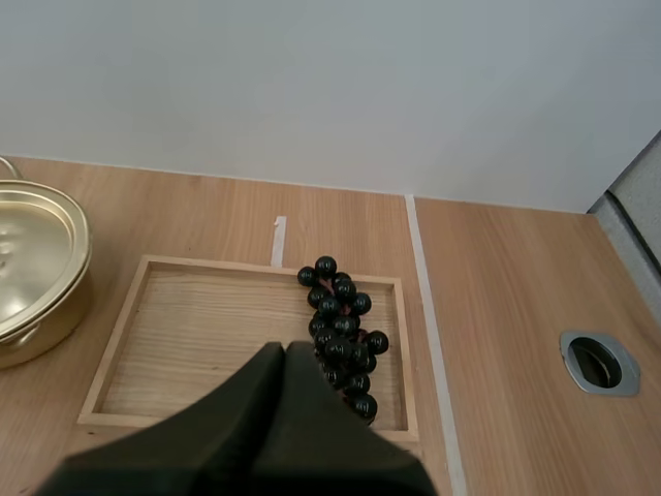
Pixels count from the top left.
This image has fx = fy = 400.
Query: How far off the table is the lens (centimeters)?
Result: around 35.5 cm
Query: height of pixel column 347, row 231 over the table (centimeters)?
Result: around 0.0 cm
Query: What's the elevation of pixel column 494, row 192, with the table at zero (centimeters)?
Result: around 1.9 cm
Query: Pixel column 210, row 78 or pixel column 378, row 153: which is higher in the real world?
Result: pixel column 210, row 78
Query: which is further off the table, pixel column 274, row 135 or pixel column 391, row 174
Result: pixel column 274, row 135
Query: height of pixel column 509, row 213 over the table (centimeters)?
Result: around 0.0 cm
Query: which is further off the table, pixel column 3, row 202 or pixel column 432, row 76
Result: pixel column 432, row 76
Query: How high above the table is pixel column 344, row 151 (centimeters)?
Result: around 5.9 cm
